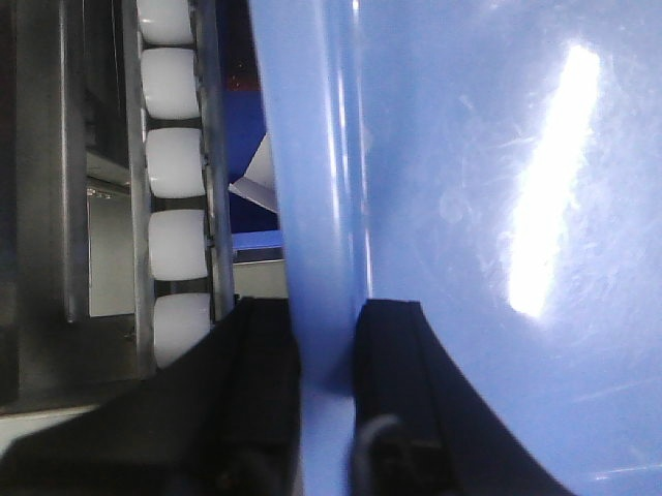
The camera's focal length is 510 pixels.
| closest to lens, the point at (x=374, y=101) or the point at (x=208, y=374) | The point at (x=208, y=374) |
| closest to lens, the point at (x=601, y=175) or the point at (x=627, y=464) | The point at (x=601, y=175) |
| measured depth of the point at (x=254, y=456) | 7 cm |
